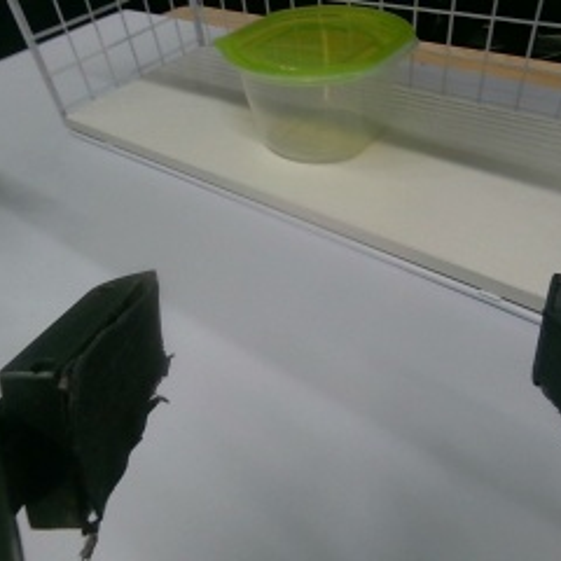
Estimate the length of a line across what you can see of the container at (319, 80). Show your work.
True size ~ 9.8 cm
Opposite edges: (252, 113), (415, 36)
Size in the image = sqrt((415 - 252)**2 + (113 - 36)**2) = 180 px
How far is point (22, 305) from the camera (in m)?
0.263
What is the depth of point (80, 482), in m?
0.067
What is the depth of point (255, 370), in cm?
22.2
